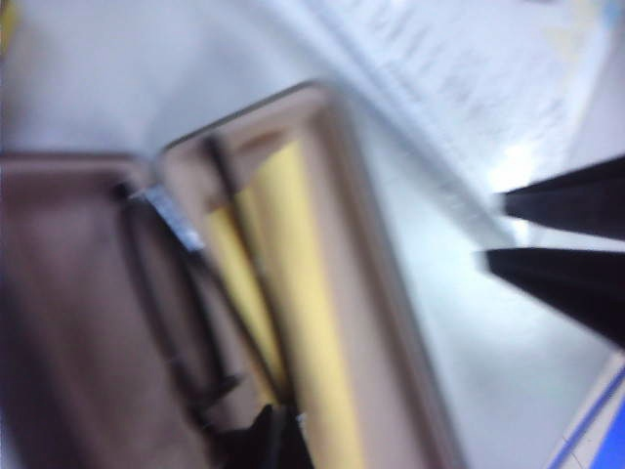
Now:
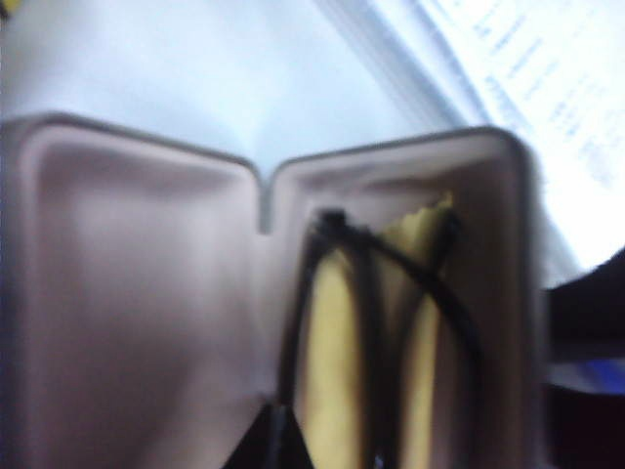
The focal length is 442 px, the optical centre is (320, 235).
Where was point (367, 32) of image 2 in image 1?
[281, 38]
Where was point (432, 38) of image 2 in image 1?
[335, 37]
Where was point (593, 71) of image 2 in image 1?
[474, 47]
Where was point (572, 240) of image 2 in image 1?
[476, 187]
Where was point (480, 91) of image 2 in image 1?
[381, 75]
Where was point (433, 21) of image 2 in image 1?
[333, 23]
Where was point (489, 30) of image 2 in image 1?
[382, 25]
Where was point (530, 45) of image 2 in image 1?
[418, 32]
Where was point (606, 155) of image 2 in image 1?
[495, 114]
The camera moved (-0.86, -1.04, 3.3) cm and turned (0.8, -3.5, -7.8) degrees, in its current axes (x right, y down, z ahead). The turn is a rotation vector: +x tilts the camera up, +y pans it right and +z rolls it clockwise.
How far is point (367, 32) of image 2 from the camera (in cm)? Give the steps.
In image 1: (281, 38)
Lens distortion: small
Without the rotation = (281, 38) rotated by (-0.8, 3.5, 7.8) degrees = (335, 44)
Disparity in x = 335 - 367 = -32 px
Pixels from centre = 335 - 320 = 15 px
Depth = (focal length × move right - pixels from centre × move ahead) / disparity = (442 × (-0.86) - 15 × 3.3) / (-32) = (-380.12 - 49.5) / (-32) = -429.62 / (-32) = 13.4 cm
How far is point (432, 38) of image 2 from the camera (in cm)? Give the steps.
In image 1: (335, 37)
Lens distortion: small
Without the rotation = (335, 37) rotated by (-0.8, 3.5, 7.8) degrees = (388, 49)
Disparity in x = 388 - 432 = -44 px
Pixels from centre = 388 - 320 = 68 px
Depth = (focal length × move right - pixels from centre × move ahead) / disparity = (442 × (-0.86) - 68 × 3.3) / (-44) = (-380.12 - 224.4) / (-44) = -604.52 / (-44) = 13.7 cm
